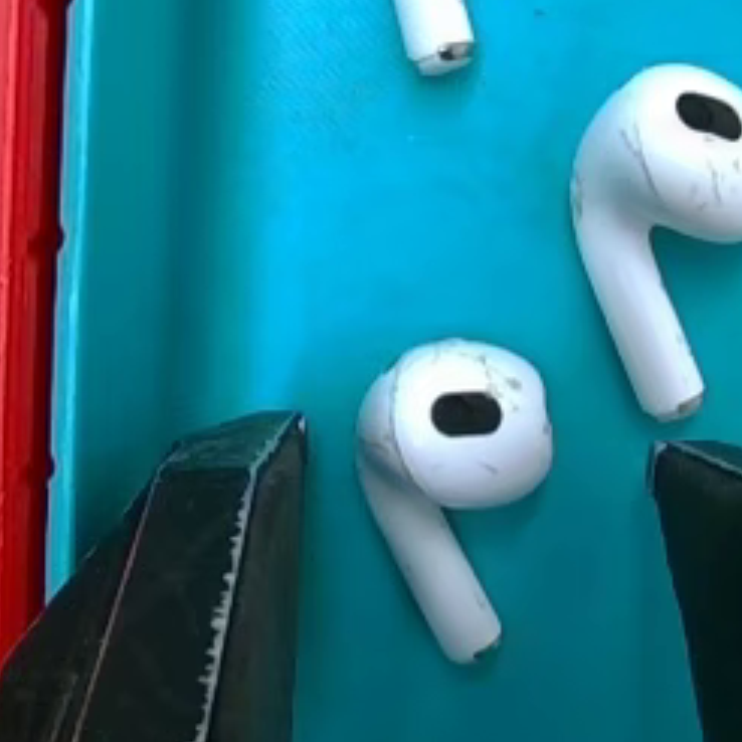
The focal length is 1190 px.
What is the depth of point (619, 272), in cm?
10.2
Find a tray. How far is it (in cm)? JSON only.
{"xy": [297, 209], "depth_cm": 10.6}
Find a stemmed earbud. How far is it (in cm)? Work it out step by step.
Pixel: (456, 435)
Edges: (411, 588), (482, 345)
Apparent size = sqrt((482 - 411)**2 + (588 - 345)**2) = 253 px
Real size ~ 2.3 cm
Distance = focal length * real size / apparent size = 1190 * 2.3 / 253 = 10.8 cm
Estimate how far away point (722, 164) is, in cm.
9.5
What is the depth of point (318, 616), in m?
0.11
